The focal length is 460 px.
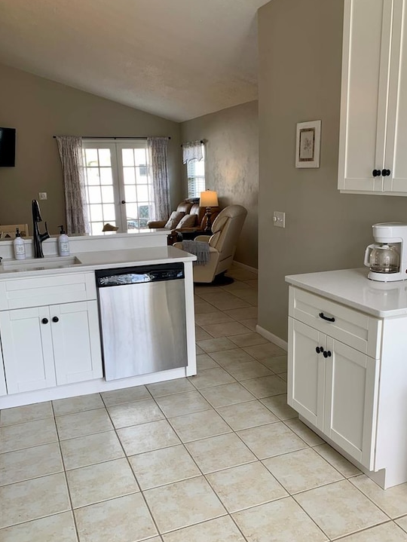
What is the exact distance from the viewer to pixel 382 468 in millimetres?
2061

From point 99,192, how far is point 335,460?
737cm

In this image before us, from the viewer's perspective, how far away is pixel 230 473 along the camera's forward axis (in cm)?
226

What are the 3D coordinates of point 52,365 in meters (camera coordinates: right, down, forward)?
(-0.96, 0.60, 2.96)

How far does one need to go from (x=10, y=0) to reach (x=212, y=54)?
218 cm

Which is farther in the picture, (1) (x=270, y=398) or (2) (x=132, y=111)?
(2) (x=132, y=111)

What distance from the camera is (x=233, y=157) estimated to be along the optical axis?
705cm

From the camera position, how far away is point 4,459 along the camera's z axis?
243 centimetres

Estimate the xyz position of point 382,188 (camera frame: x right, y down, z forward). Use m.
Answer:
(0.85, -0.39, 2.19)

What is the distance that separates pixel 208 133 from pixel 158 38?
319cm

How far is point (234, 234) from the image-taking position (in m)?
5.97

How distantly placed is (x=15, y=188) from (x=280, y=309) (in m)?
6.15

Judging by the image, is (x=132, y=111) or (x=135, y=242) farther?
(x=132, y=111)

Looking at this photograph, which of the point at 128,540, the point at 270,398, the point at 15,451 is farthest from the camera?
the point at 270,398

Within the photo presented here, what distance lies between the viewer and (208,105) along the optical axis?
23.6 feet

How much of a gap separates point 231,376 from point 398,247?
62.0 inches

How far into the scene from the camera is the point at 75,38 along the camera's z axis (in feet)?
18.2

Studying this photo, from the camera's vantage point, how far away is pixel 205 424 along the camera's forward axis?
2715 mm

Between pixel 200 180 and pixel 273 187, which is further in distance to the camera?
pixel 200 180

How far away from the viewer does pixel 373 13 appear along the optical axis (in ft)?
7.00

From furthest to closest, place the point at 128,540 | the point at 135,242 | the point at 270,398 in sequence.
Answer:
the point at 135,242 → the point at 270,398 → the point at 128,540

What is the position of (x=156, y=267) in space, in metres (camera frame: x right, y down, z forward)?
(-0.31, -0.02, 3.07)

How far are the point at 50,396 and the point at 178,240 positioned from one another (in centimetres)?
395
